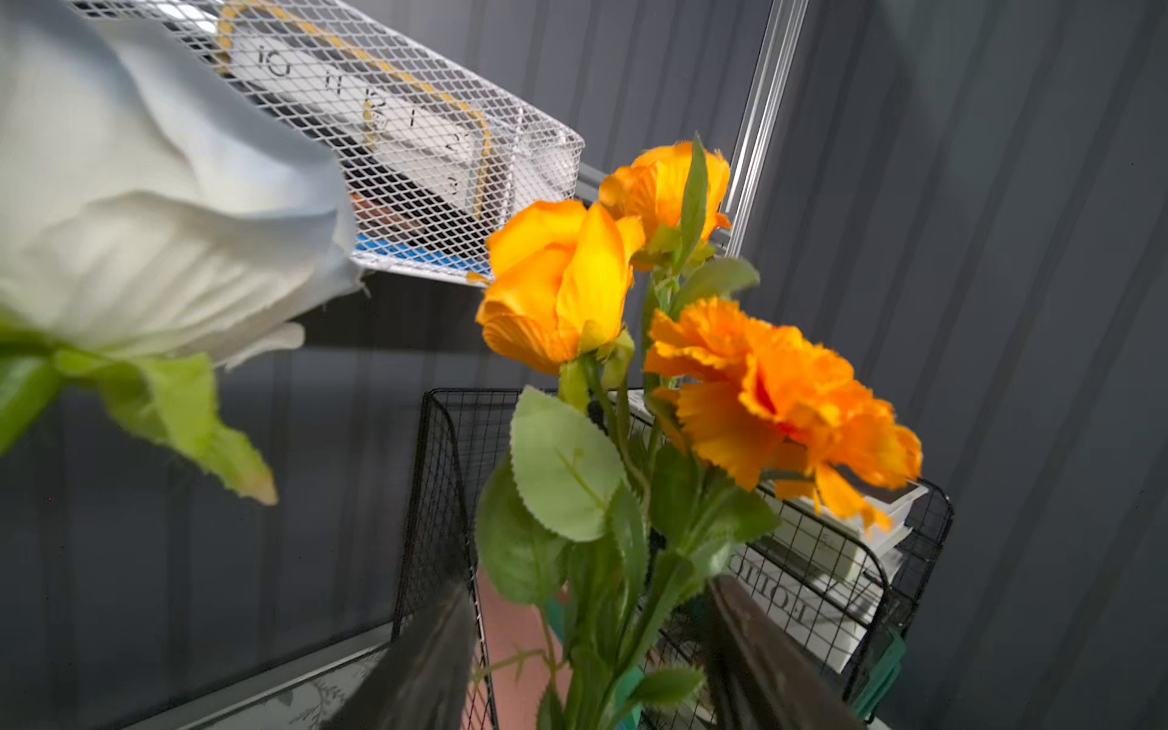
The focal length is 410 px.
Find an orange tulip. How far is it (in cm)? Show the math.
Location: (561, 252)
Opposite edges: (492, 268), (623, 302)
Size in the image = sqrt((623 - 492)**2 + (302 - 268)**2) = 135 px
Actual size ~ 4.8 cm
Depth = focal length * actual size / size in the image = 410 * 4.8 / 135 = 14.6 cm
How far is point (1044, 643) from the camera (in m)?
0.381
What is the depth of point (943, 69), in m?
0.439
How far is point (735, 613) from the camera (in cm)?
7.9
